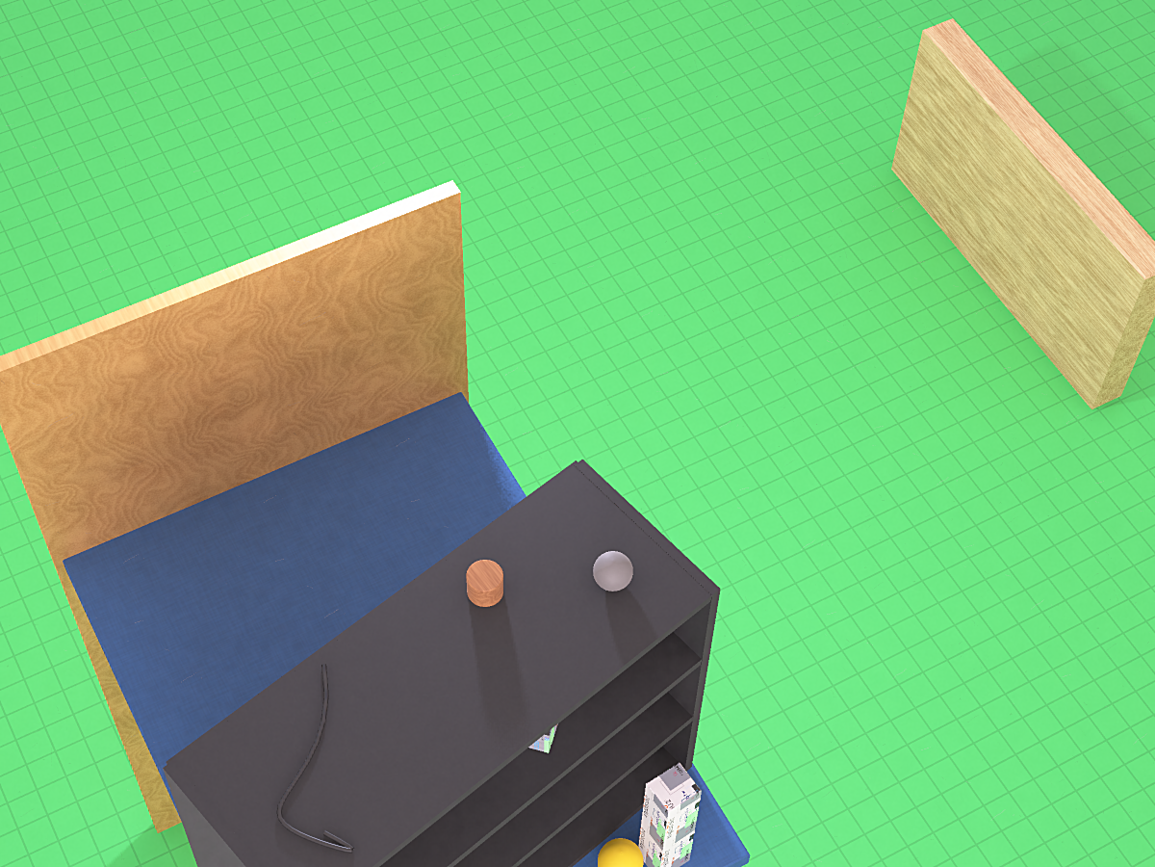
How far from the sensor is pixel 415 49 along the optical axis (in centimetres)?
416.9

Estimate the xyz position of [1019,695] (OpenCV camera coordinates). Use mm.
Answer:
(745, 440, 3346)

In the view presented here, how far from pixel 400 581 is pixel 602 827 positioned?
414 millimetres

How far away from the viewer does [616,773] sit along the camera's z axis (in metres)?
2.171

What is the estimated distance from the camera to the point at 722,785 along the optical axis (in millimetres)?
3241

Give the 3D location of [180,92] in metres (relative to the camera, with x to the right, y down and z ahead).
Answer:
(-0.816, -0.699, 4.085)

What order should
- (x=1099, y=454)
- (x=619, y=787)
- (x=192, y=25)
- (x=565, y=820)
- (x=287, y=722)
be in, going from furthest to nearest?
(x=192, y=25)
(x=1099, y=454)
(x=619, y=787)
(x=565, y=820)
(x=287, y=722)

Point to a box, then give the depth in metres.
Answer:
(669, 818), 2.118 metres

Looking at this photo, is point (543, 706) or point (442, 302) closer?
point (543, 706)

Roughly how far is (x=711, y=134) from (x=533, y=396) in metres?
0.750

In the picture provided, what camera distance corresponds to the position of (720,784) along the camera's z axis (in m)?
3.242

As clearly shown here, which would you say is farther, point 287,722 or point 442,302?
point 442,302

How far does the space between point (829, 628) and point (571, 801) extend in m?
1.335

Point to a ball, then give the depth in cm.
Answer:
(612, 570), 195.8 cm

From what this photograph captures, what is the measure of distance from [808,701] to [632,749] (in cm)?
119.3

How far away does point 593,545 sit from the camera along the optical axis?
2017 millimetres

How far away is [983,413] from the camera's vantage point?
12.048 ft

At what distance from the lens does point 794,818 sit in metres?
3.211

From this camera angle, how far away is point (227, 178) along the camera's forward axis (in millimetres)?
3956
